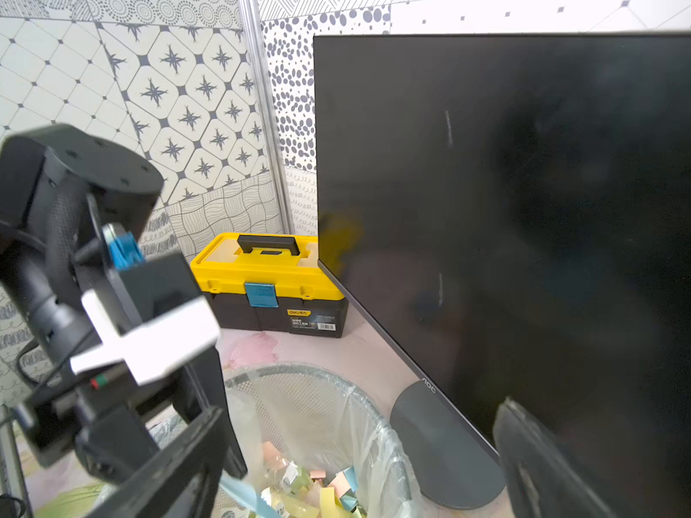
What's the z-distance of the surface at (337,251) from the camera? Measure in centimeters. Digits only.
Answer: 52.3
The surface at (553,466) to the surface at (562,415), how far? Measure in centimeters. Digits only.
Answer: 25.6
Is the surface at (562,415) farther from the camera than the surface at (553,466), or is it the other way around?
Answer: surface at (562,415)
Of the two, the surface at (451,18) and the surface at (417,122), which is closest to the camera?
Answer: surface at (417,122)
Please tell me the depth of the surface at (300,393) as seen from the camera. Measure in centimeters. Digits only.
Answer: 32.3
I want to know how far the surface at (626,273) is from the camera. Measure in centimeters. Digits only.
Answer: 18.9
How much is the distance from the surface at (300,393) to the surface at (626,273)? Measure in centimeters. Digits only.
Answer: 30.4
